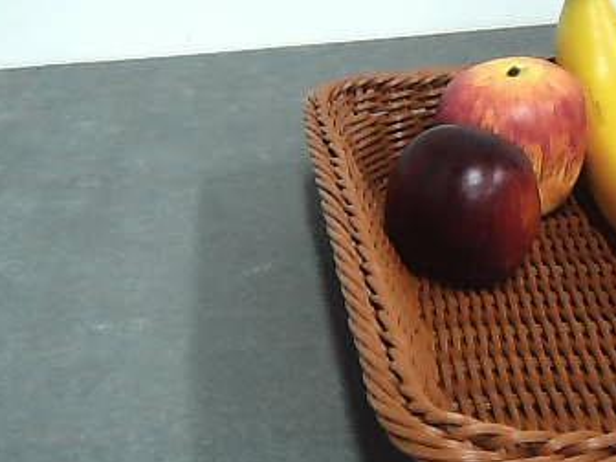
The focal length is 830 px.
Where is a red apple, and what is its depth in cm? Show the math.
Location: (527, 99)
Endpoints: (470, 67), (581, 165)
Size in pixels = √((581 - 470)² + (165 - 67)²) = 148 px
Physical size ≈ 6.8 cm
Distance = focal length × physical size / size in pixels = 830 × 6.8 / 148 = 38.1 cm
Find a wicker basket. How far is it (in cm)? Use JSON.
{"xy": [583, 406], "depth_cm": 29.1}
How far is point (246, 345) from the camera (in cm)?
35.0
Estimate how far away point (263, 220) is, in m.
0.442
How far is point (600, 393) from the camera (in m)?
0.296
